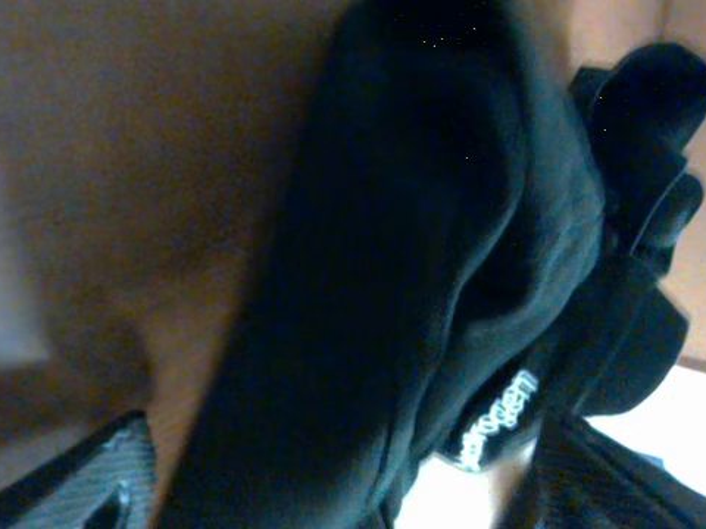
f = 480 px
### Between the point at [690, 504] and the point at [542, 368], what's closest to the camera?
The point at [690, 504]

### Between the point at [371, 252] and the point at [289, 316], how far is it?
~0.029 metres

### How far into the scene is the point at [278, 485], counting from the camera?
~0.130 metres

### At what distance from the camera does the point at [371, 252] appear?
~0.135 metres

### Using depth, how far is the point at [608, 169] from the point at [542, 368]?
~0.107 metres

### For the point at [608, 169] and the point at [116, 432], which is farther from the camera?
The point at [608, 169]

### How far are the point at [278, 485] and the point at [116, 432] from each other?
~0.062 metres

